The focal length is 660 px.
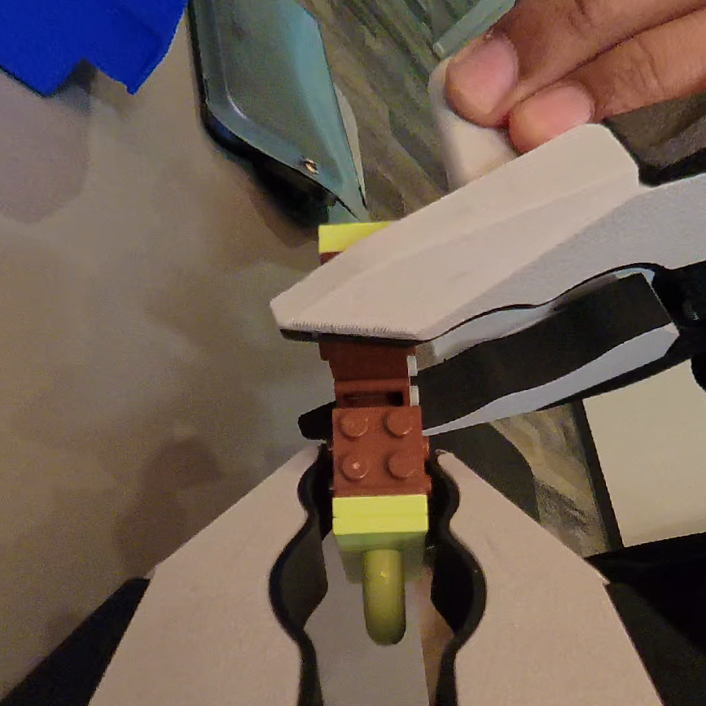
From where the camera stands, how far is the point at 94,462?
20.9 cm

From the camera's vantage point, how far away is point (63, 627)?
0.564 ft

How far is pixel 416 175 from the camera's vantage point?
272.9 cm

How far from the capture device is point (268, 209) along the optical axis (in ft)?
1.217

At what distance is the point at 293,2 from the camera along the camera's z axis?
1.658 feet

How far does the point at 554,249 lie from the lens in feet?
0.383
